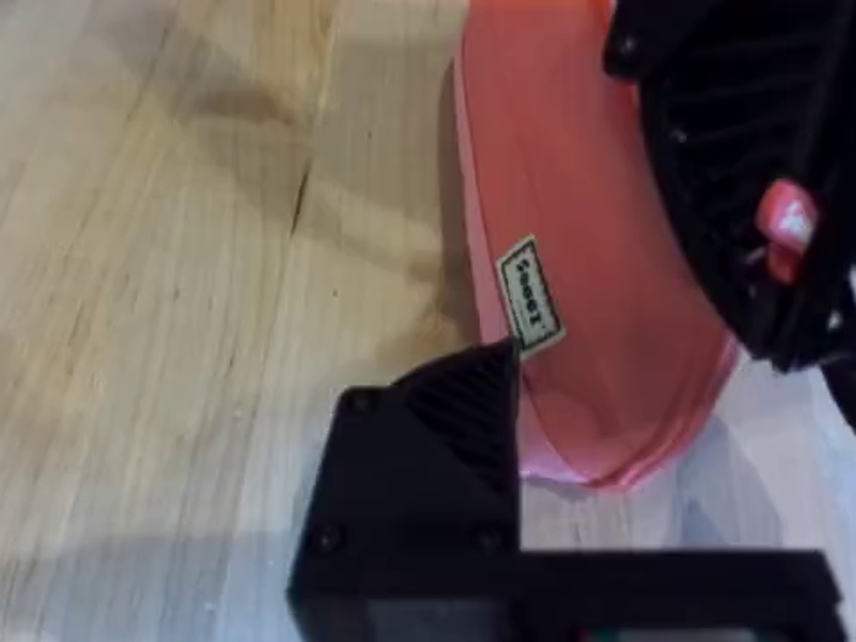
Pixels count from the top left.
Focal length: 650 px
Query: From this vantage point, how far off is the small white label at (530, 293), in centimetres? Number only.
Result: 21.0
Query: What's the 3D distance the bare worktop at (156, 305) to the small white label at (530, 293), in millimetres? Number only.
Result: 131
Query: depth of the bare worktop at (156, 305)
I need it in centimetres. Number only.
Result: 22.5
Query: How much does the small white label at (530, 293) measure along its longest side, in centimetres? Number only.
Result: 3.5
